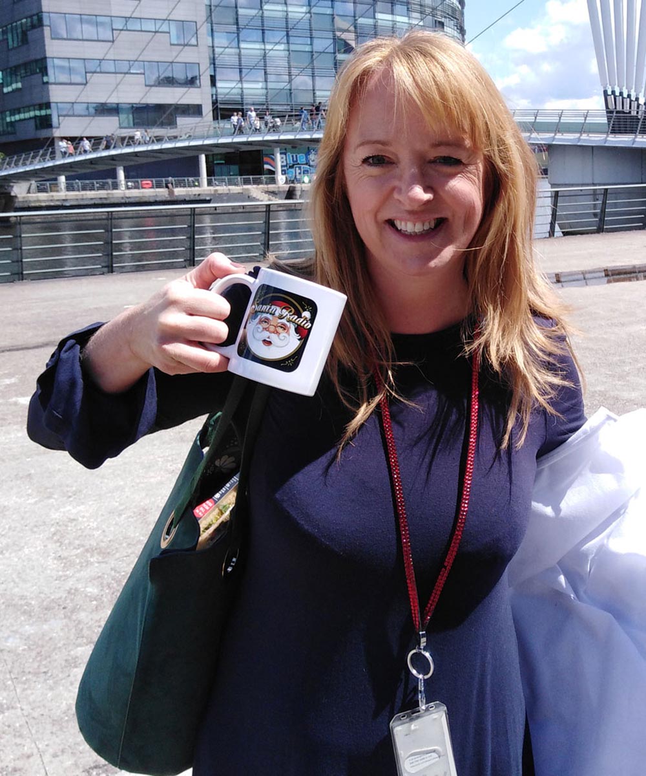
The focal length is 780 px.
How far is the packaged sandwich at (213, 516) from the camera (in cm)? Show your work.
Edges: (238, 474), (197, 549)
Actual size ≈ 14.4 cm
Apparent size = √((238 − 197)² + (549 − 474)²) = 85 px
Distance = focal length × actual size ÷ apparent size = 780 × 14.4 ÷ 85 = 132.1 cm
